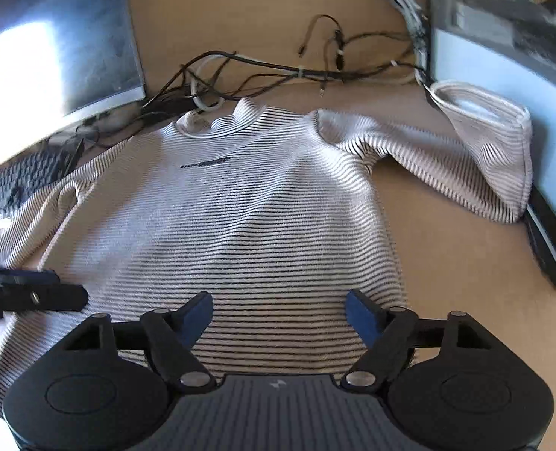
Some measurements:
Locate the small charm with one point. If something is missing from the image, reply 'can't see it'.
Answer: can't see it
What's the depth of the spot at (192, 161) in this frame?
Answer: 28.6 centimeters.
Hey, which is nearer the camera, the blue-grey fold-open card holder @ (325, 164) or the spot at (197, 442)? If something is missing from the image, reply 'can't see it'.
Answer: can't see it
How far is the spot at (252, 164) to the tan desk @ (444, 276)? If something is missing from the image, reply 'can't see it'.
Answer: 19.2 centimeters.
